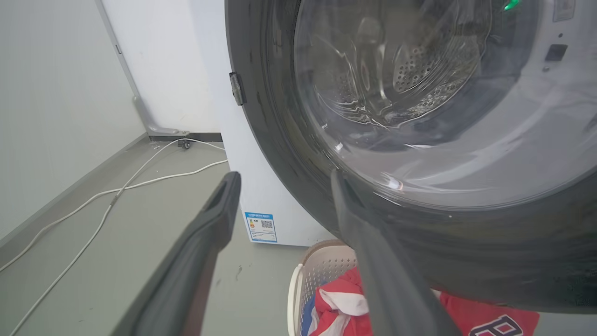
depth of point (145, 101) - 1067 millimetres.
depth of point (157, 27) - 868 millimetres.
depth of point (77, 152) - 801 millimetres.
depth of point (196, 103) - 1043 millimetres.
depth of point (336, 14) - 317 millimetres.
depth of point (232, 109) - 387 millimetres.
